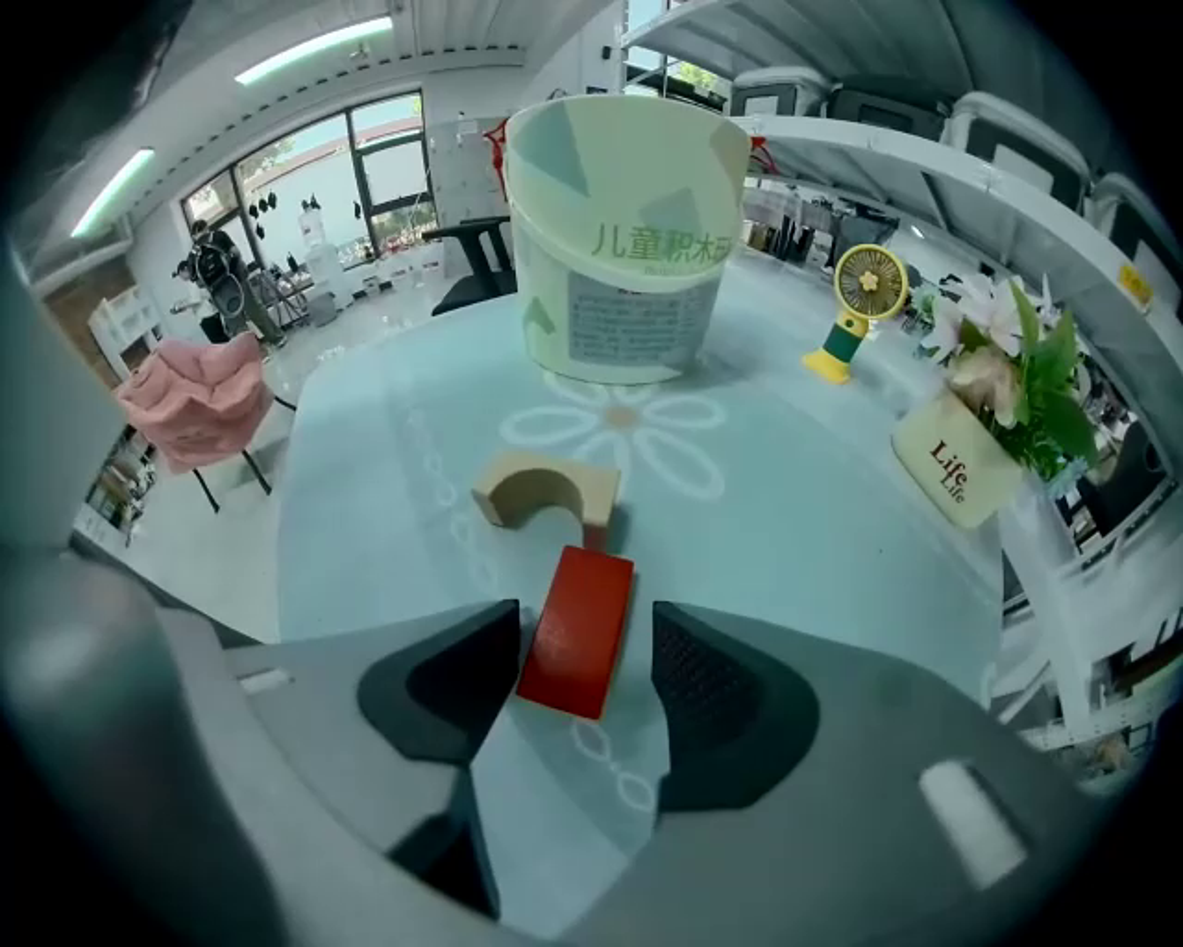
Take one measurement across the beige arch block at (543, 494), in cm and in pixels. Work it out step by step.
Real size ≈ 5.9 cm
Edge pixels: (478, 480), (610, 510)
Size in pixels = sqrt((610 - 478)^2 + (510 - 480)^2) = 135 px
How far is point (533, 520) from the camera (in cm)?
13.8
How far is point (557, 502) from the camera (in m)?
0.140
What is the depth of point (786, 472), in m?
0.161
